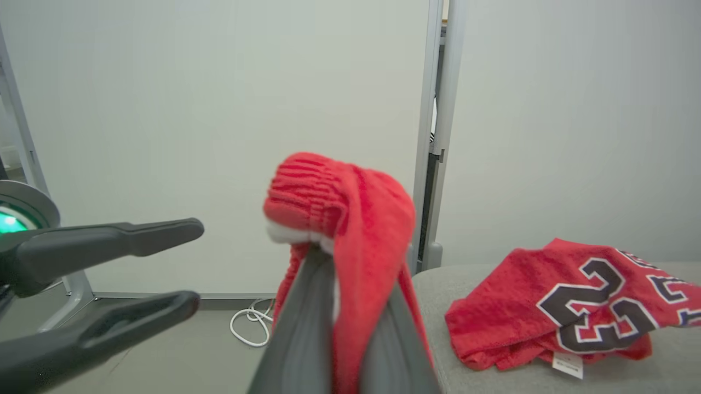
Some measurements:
The spot at pixel (x=332, y=54) closer than 100 cm to the lens? (yes/no)
Yes
Next: the spot at pixel (x=596, y=42) or the spot at pixel (x=469, y=307), which is closer to the camera?
The spot at pixel (x=469, y=307)
What is the direct line distance between the spot at pixel (x=176, y=206) and the spot at pixel (x=596, y=42)?
About 107.7 cm
What's the distance between the spot at pixel (x=414, y=189) and the spot at pixel (x=469, y=307)?
About 41.8 cm
Depth-wise, the spot at pixel (x=176, y=206) or the spot at pixel (x=485, y=75): which comes first?
The spot at pixel (x=485, y=75)
Depth reading at the spot at pixel (x=414, y=189)?
About 68.6 cm
